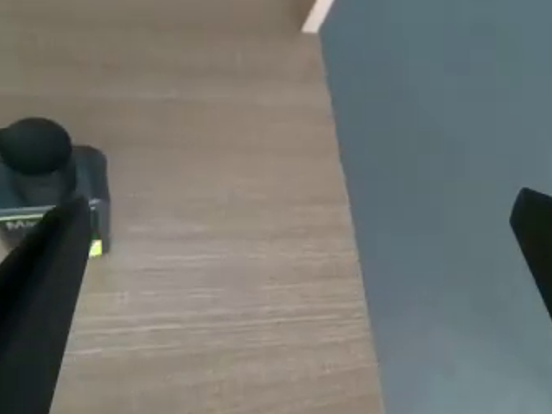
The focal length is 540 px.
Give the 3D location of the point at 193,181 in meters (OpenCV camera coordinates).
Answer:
(-0.065, -0.020, 0.419)

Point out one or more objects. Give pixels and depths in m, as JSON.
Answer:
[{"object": "black pump bottle", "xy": [38, 183], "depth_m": 0.284}]

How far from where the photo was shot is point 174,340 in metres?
0.369

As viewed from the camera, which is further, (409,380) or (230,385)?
(409,380)

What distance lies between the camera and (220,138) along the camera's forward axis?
44.1 cm

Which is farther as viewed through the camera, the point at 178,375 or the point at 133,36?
the point at 133,36

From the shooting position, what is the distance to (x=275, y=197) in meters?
0.436

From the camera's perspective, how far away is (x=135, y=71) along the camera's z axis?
439 mm

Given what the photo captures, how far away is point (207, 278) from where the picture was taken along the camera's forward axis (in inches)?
15.47

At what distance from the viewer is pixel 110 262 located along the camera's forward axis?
37.6 cm

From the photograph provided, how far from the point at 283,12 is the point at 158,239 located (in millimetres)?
251

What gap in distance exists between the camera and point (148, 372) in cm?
35.6

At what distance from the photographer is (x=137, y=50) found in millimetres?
446

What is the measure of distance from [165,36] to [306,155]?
155mm

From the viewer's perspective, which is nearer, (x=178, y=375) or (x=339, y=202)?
(x=178, y=375)

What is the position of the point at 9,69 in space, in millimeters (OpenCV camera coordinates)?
(-203, -104, 406)

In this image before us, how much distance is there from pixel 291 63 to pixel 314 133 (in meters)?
0.070

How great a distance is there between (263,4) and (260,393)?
34.3cm
